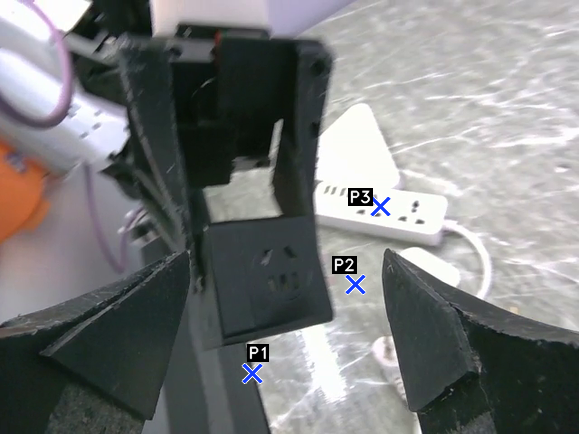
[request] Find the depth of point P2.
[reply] 0.416m
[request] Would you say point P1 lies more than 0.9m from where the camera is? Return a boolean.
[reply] false
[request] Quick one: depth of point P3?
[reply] 0.418m
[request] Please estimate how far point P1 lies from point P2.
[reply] 0.158m
